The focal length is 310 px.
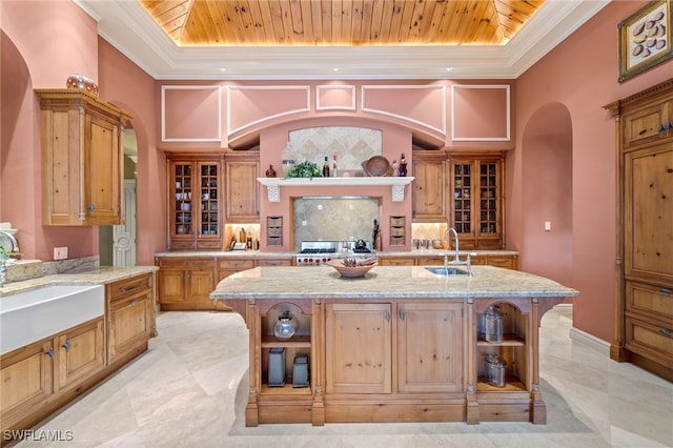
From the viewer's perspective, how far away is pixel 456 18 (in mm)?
4547

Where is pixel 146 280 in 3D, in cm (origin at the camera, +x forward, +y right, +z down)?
(338, -206, 61)

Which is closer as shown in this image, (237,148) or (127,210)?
(237,148)

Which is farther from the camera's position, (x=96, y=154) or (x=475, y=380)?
(x=96, y=154)

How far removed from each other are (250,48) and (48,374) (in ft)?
14.4

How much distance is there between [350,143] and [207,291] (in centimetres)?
328

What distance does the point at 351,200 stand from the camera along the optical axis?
5.33m

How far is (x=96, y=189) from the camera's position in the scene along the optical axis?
2.94 m

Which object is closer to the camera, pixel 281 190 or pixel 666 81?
pixel 666 81

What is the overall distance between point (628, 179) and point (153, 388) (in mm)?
4765

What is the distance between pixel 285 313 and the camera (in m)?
2.31

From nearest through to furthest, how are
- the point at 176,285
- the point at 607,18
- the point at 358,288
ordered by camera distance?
the point at 358,288
the point at 607,18
the point at 176,285

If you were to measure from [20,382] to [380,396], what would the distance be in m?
2.34

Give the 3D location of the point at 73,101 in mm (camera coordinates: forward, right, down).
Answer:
(2762, -2334, -1085)

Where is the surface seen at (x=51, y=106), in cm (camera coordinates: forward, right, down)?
(276, -253, -104)

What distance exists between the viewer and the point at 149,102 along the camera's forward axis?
4777 mm

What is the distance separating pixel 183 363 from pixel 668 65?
5246 mm

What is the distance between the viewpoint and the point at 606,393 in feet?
8.30

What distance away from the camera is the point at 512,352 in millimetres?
2379

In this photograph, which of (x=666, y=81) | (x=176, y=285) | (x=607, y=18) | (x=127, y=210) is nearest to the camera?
(x=666, y=81)

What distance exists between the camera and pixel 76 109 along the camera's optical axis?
2773 mm

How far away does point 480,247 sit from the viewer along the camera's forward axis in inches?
207

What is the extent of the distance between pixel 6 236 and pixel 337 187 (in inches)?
146
